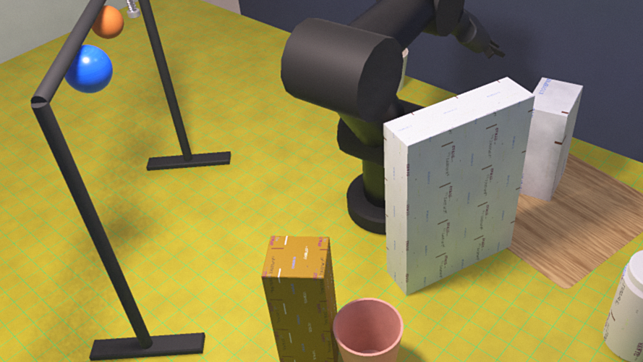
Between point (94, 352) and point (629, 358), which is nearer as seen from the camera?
point (629, 358)

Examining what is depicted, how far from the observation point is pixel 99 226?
73.3cm

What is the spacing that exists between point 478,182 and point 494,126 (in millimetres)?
88

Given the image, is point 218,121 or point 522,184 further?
point 218,121

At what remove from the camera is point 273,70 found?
145.7 centimetres

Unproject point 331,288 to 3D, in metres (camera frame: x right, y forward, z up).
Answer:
(0.013, 0.779, -0.133)

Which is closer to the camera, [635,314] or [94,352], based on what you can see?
[635,314]

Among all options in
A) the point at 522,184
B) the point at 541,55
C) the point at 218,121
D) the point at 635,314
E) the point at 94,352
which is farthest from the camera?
the point at 541,55

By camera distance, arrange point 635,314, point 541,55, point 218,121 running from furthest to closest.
point 541,55 > point 218,121 > point 635,314

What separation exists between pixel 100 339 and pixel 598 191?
828 millimetres

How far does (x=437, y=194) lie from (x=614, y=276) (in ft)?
1.05

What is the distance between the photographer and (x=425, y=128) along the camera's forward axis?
771mm

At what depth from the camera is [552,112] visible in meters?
0.95

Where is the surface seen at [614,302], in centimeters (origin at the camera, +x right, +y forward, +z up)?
(37.3, 80.2, -15.4)

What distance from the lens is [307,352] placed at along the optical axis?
2.632ft

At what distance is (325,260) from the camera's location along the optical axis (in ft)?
2.38

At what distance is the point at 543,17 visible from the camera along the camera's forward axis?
1.39m

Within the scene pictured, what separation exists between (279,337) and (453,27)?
24.77 inches

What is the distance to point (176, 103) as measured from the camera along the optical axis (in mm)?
1122

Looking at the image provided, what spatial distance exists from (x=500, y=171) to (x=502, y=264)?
0.574 feet

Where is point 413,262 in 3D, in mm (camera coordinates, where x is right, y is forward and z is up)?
(130, 890, -115)

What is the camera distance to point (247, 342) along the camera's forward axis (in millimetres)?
892

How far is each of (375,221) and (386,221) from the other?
0.12m
